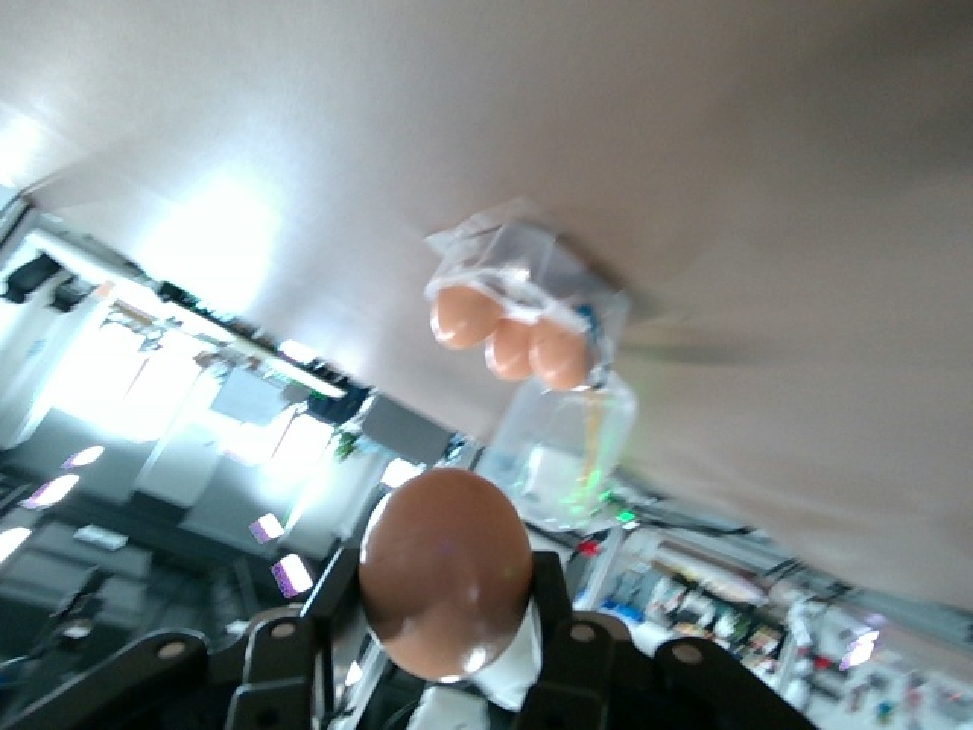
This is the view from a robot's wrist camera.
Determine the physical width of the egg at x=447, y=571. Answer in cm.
around 4.7 centimeters

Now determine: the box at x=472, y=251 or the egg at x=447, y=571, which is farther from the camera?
the box

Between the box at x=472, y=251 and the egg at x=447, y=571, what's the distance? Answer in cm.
around 21.1 centimeters

